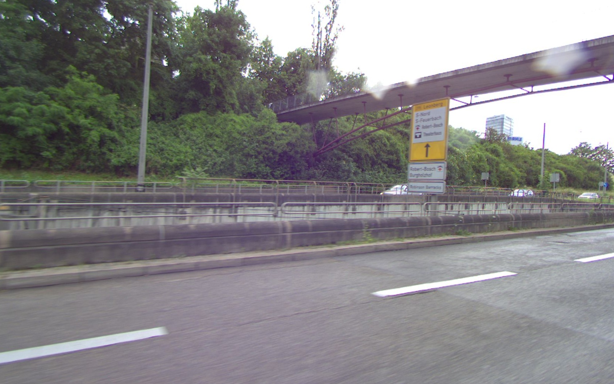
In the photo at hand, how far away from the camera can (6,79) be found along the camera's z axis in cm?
2135

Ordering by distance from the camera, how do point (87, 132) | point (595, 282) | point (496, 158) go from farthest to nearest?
point (496, 158), point (87, 132), point (595, 282)

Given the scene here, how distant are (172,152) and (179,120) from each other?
5.23 meters

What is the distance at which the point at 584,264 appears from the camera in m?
8.02

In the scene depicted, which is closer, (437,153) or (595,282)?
(595,282)

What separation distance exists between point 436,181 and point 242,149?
19076mm

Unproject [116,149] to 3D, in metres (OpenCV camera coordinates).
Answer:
(-12.54, -2.69, 23.48)

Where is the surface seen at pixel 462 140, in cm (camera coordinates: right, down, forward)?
(2247, -711, 5387)

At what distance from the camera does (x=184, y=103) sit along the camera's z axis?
31779mm

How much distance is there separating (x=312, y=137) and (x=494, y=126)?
44.8 m

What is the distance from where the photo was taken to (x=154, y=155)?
985 inches

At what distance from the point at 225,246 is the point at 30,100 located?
21.7 m

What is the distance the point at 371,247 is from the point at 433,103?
5817 millimetres

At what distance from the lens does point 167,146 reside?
26050mm

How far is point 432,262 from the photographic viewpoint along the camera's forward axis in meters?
7.86

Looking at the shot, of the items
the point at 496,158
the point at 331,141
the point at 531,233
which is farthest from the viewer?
the point at 496,158

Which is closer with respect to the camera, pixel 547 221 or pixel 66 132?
pixel 547 221

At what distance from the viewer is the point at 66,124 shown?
76.0ft

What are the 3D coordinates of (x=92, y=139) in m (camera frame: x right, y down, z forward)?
(-13.34, -3.12, 22.15)

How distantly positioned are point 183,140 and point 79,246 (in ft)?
73.3

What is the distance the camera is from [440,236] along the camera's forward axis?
11673mm

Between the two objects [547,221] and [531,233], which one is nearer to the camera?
[531,233]

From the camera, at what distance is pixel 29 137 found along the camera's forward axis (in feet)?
68.5
